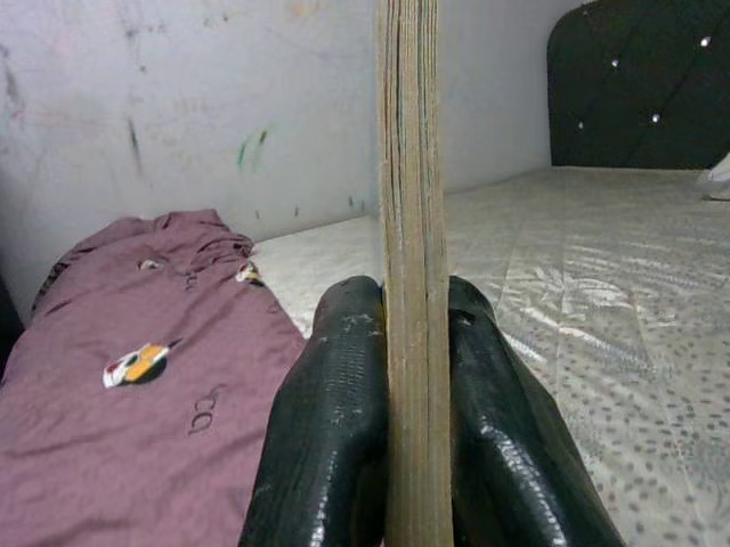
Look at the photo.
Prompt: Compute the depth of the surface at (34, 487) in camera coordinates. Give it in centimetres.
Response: Approximately 44.9 cm.

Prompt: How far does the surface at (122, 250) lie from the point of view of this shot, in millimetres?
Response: Approximately 1116 mm.

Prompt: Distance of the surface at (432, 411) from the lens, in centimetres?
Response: Approximately 6.4 cm.

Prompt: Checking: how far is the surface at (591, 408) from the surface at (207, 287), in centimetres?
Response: Approximately 71.7 cm.

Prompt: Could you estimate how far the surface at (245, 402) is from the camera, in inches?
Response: Approximately 20.5 in.

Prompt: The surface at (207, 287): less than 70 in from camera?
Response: Yes.

